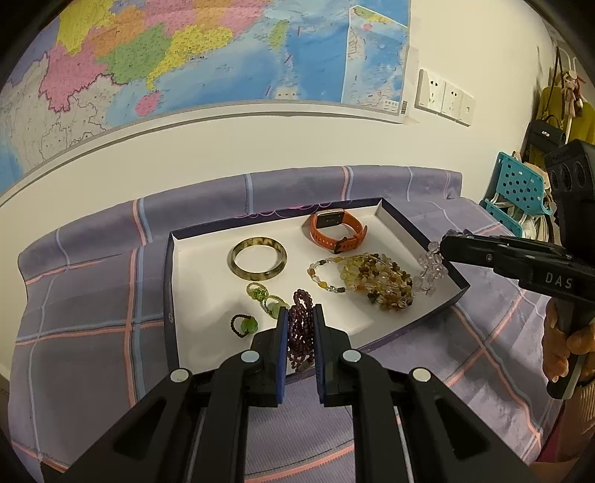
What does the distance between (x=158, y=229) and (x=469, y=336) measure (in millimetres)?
427

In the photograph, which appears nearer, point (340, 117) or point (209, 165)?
point (209, 165)

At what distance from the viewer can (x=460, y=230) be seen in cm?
33.7

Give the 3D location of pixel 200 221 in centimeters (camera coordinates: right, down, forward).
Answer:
(-14.3, -5.1, 31.0)

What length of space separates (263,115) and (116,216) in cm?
25.7

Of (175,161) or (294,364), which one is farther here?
(175,161)

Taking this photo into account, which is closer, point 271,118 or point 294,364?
point 294,364

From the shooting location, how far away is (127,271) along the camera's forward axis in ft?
0.71

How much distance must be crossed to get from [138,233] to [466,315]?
1.486 ft

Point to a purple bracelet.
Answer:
(299, 334)

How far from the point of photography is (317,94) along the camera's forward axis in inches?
10.78

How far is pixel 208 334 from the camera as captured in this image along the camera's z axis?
182 millimetres

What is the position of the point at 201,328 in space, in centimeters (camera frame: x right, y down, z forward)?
(-8.7, 6.5, 18.5)

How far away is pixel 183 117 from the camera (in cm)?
22.9

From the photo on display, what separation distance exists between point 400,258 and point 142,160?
0.37 m

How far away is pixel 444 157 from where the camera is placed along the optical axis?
457mm

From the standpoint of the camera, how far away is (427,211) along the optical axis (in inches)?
14.36

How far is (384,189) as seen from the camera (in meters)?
0.41
